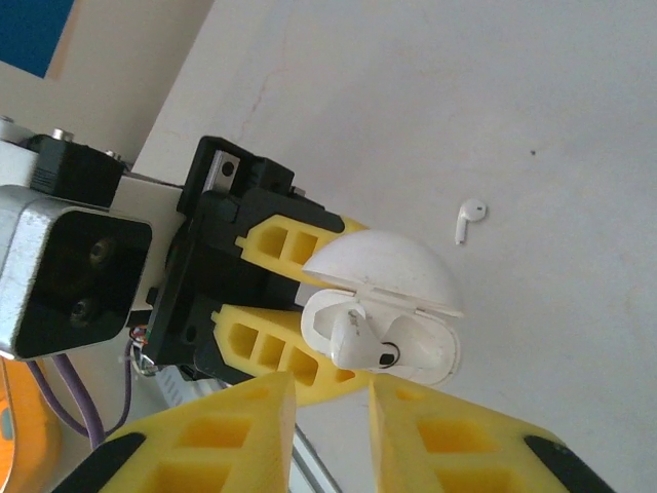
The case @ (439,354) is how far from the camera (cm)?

11.1 centimeters

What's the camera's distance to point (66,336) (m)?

0.110 meters

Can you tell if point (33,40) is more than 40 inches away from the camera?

no

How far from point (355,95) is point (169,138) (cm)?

31.3 centimeters

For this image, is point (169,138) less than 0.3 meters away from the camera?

no

